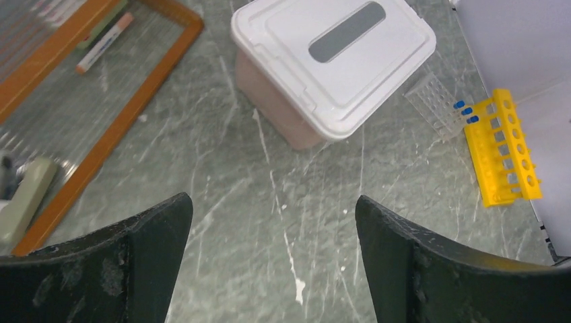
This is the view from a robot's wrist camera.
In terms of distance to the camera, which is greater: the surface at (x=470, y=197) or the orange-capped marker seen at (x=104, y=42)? The surface at (x=470, y=197).
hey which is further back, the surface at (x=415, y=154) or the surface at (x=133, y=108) The surface at (x=415, y=154).
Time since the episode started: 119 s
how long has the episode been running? It has been running for 119 s.
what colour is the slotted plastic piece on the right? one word Yellow
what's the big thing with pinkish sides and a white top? a container with a lid
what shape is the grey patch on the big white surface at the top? It's an elongated rectangle with rounded corners.
